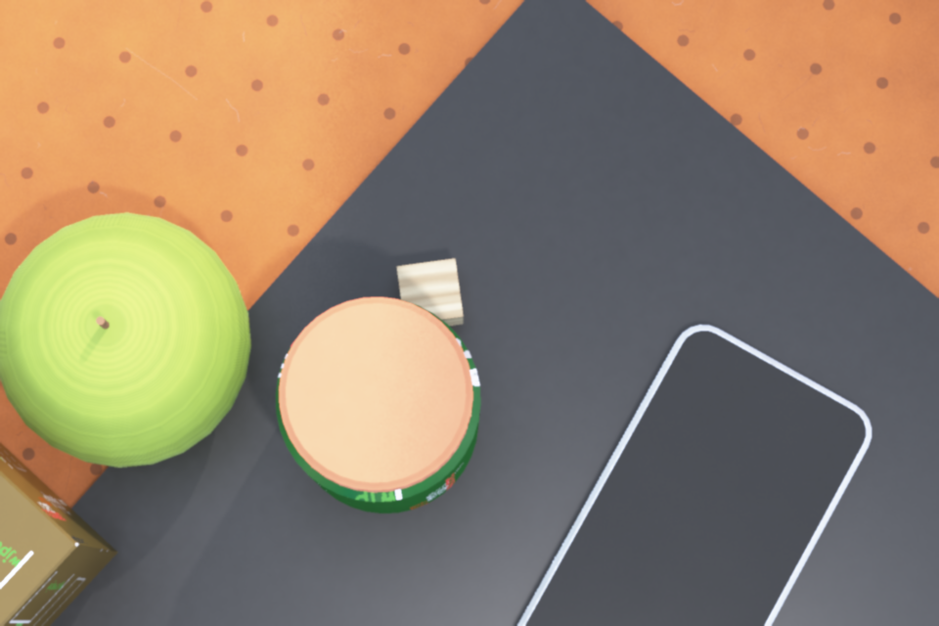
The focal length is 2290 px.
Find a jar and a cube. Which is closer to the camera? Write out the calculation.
Jar: at (380, 404), depth ≈ 65.2 cm
Cube: at (432, 289), depth ≈ 73.7 cm
Depths: 65.2 < 73.7
Closer: jar
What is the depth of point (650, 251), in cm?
75.9
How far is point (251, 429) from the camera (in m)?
0.750
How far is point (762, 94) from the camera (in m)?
0.769
